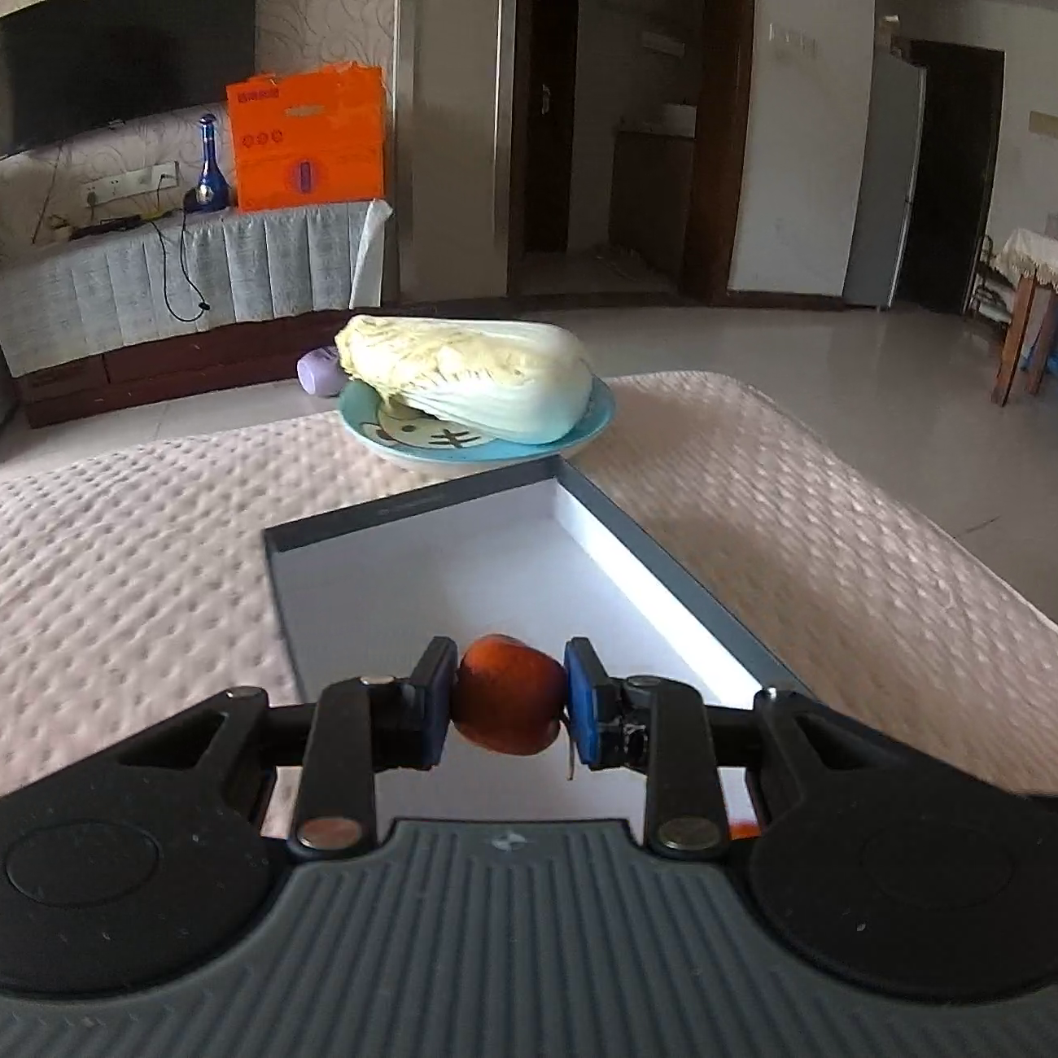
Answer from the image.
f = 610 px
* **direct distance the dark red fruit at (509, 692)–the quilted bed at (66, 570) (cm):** 33.5
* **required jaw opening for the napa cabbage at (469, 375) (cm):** 7.5
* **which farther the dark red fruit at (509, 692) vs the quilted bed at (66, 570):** quilted bed
